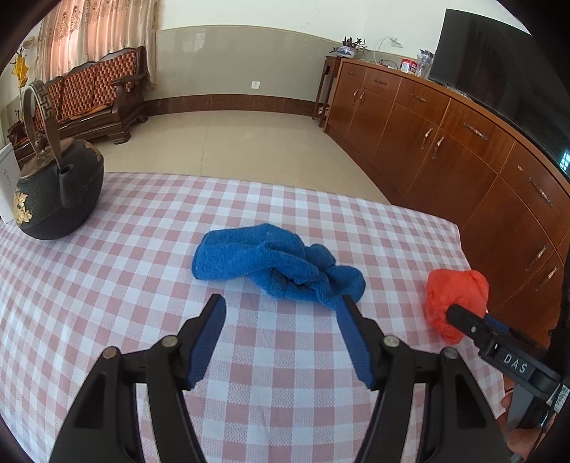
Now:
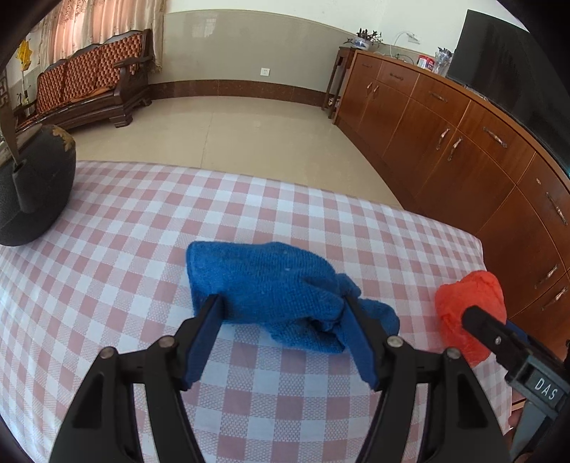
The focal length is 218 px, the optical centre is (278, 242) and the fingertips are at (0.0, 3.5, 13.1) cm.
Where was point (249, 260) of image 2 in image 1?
[251, 238]
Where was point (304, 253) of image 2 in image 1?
[292, 233]
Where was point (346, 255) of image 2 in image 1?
[326, 235]
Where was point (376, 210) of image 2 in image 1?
[351, 201]
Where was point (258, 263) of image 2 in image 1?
[258, 240]
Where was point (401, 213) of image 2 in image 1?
[374, 204]
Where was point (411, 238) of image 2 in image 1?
[382, 222]
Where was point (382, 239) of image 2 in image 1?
[356, 223]
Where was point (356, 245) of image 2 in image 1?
[333, 228]
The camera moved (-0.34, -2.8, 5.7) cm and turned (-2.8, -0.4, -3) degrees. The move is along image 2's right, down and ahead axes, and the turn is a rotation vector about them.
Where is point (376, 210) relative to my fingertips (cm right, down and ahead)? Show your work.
Same point in image 1: (351, 201)
Lens distortion: too large to triangulate
Depth: about 22.0 cm
Right of the camera: about 10.7 cm
Down from the camera: about -3.5 cm
From the fingertips = (right, down, depth) - fingertips = (10.7, -3.5, 22.0) - (0.0, 3.5, 13.1) = (10.7, -7.0, 8.9) cm
Would closing now pinch that exact spot? no
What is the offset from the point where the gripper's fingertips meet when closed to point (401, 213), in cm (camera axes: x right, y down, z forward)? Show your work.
Same point in image 1: (374, 204)
Lens distortion: too large to triangulate
Depth: about 22.9 cm
Right of the camera: about 14.7 cm
Down from the camera: about -3.5 cm
From the fingertips = (right, down, depth) - fingertips = (14.7, -3.5, 22.9) - (0.0, 3.5, 13.1) = (14.7, -7.0, 9.8) cm
Would closing now pinch that exact spot? no
